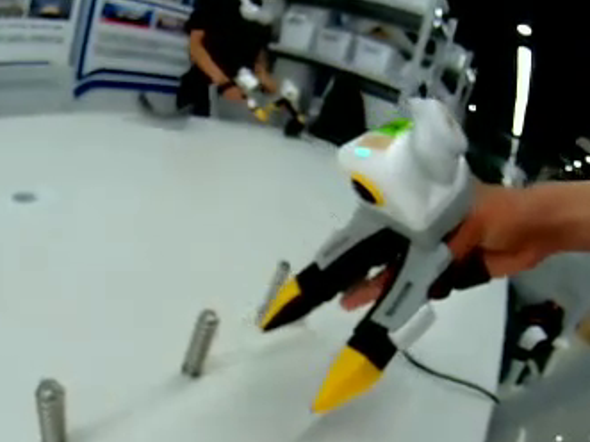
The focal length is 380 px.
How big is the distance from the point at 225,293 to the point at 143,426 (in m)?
0.187

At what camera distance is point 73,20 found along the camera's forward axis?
67.98 inches

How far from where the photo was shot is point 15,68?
772mm

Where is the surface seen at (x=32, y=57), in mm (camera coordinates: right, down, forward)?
(-1350, -1028, 1627)

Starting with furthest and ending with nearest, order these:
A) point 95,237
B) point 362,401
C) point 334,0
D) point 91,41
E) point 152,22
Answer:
point 334,0
point 152,22
point 91,41
point 95,237
point 362,401

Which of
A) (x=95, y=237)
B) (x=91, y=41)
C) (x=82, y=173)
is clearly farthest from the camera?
(x=91, y=41)

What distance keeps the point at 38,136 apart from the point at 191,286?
0.609m

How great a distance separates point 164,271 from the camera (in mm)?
370

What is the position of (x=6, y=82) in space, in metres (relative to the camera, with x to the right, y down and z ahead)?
(-0.726, -0.434, 0.763)

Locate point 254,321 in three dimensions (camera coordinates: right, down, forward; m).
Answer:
(-0.038, 0.095, 0.349)

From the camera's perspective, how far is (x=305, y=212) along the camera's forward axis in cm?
70.9

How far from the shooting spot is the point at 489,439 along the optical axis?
33.7cm

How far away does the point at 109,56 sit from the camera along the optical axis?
2.041m

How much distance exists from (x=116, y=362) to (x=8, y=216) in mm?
268

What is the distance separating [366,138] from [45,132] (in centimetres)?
78.3

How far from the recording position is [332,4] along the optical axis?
272.8 centimetres

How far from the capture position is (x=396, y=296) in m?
0.232

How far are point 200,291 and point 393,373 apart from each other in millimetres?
215

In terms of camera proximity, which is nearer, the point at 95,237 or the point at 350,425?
the point at 350,425

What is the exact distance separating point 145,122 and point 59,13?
1.361m

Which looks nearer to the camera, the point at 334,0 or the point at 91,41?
the point at 91,41

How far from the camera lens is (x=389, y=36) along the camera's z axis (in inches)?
139.13
